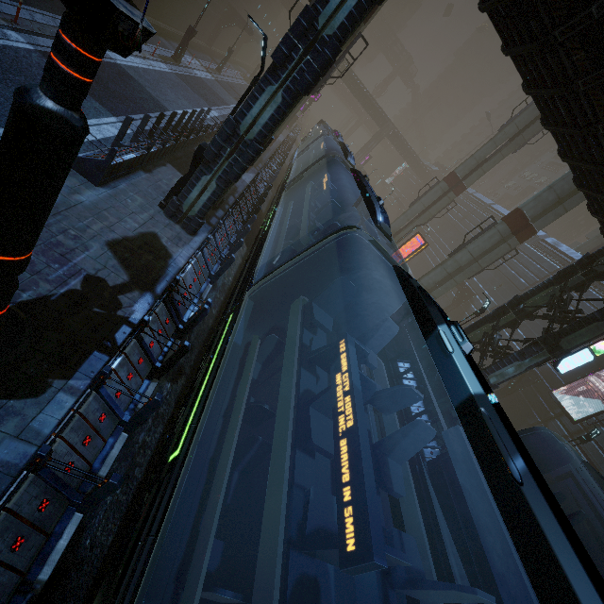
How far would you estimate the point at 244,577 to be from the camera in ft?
12.9

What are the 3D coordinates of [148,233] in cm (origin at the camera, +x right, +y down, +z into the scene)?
(-441, -197, 869)

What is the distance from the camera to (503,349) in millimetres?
14086

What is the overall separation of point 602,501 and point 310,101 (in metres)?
46.5

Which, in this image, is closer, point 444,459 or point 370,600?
point 370,600

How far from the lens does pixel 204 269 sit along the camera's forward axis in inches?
344

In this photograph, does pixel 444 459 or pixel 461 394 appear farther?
pixel 444 459

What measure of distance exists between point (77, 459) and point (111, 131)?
1085 cm

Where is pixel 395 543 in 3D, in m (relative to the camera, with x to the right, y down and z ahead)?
(0.96, 2.47, 3.09)

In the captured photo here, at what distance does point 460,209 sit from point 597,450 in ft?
118

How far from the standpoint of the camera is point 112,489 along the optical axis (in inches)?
146

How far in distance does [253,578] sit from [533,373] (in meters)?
26.7

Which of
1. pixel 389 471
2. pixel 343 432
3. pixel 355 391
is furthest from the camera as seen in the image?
pixel 389 471

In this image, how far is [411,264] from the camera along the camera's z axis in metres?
46.9

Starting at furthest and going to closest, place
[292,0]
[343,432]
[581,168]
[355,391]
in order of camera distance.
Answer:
[292,0] > [581,168] > [355,391] > [343,432]

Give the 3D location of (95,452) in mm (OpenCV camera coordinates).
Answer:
(-3035, 2216, 4445)

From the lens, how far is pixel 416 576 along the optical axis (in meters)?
3.02

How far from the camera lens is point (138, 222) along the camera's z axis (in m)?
8.66

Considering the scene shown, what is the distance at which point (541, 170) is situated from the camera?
59.0 metres

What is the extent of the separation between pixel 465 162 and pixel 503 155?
3.08 meters

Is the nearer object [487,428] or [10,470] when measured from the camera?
[487,428]

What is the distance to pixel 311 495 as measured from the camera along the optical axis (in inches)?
106

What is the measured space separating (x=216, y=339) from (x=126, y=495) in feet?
10.3
